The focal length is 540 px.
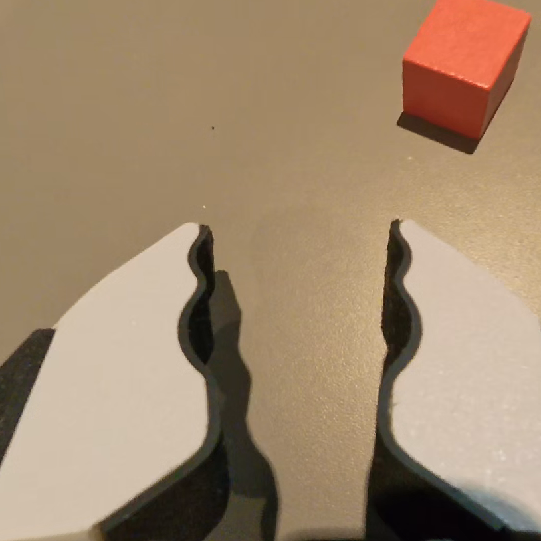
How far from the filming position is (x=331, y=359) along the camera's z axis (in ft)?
0.49

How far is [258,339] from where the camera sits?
6.14 inches

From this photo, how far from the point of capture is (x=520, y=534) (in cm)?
6.1

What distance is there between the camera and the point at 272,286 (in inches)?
6.30

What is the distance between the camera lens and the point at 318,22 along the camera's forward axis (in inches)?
7.28

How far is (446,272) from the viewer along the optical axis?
0.348 ft

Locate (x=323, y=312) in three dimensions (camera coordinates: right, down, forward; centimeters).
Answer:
(1.7, 1.3, 15.3)

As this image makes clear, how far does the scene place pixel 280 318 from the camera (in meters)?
0.16

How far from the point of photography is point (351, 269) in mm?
155

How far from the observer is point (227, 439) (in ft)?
0.49
